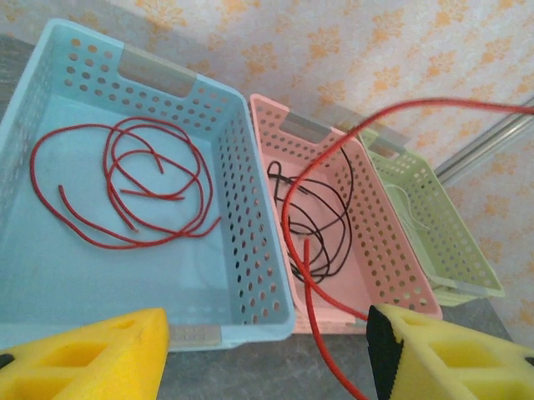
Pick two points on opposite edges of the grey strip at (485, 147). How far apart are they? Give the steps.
Physical span: about 4.6 cm
Endpoints: (479, 138), (491, 155)
Span in the image = sqrt((491 - 479)^2 + (155 - 138)^2) = 21 px
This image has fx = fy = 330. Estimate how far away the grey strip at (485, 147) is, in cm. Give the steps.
Depth = focal length * physical span / span in the image = 330 * 4.6 / 21 = 72.3 cm
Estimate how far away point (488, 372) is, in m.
0.06
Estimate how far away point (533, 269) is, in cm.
63.2
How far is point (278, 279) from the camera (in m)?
0.27
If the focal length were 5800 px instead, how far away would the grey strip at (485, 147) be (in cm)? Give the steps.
Depth = focal length * physical span / span in the image = 5800 * 4.6 / 21 = 1270.5 cm
